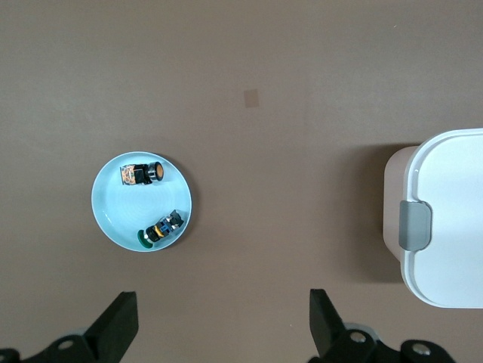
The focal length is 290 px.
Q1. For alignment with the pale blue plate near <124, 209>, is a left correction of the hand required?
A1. Yes

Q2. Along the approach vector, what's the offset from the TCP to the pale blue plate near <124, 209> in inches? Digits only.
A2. 15.0

